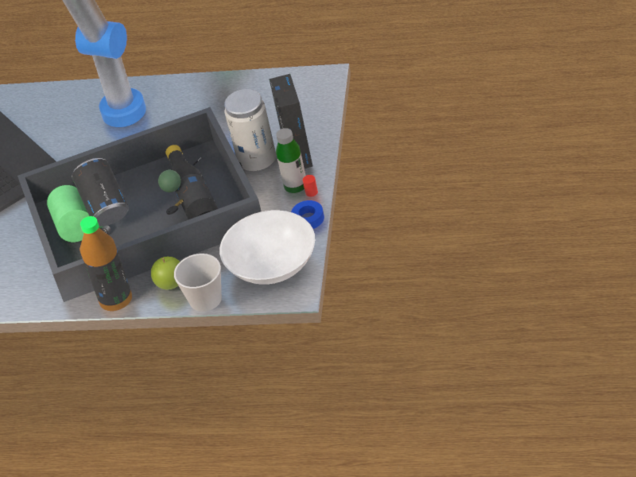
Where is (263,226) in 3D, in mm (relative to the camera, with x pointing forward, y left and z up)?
(3017, 101, 21)

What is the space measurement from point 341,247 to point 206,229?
2.958 ft

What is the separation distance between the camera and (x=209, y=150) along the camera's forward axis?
3.23 metres

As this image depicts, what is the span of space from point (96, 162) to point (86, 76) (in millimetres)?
1499

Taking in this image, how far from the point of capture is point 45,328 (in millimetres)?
2986

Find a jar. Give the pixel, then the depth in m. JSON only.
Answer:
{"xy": [250, 129], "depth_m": 3.091}

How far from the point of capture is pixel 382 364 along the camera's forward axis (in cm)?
359.3

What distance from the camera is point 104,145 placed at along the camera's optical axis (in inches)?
125.25

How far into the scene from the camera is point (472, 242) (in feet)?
12.51

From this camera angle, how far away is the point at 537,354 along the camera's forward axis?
11.630ft

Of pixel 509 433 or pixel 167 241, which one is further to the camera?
pixel 509 433

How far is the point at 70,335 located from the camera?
3.80 m

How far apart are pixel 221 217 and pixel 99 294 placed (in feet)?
0.87

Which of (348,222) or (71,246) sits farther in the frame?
(348,222)

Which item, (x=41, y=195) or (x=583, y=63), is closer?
(x=41, y=195)

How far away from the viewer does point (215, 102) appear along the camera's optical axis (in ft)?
10.96

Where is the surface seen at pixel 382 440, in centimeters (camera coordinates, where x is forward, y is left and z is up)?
(344.3, -13.7, -42.9)

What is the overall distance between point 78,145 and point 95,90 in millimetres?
172
